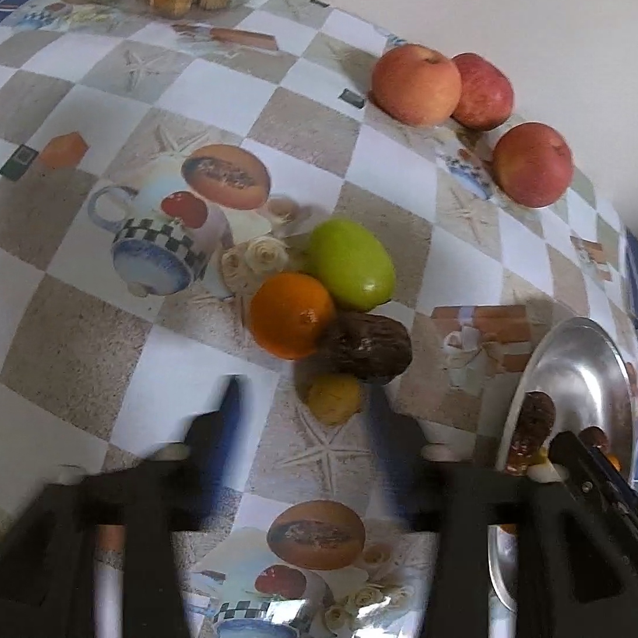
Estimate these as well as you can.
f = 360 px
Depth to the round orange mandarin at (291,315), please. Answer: 0.149 m.
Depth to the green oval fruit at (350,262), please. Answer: 0.163 m.
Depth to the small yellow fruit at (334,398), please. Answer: 0.152 m.
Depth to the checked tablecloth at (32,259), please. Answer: 0.147 m.
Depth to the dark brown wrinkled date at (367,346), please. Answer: 0.142 m.
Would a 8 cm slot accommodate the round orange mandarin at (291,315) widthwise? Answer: Yes.
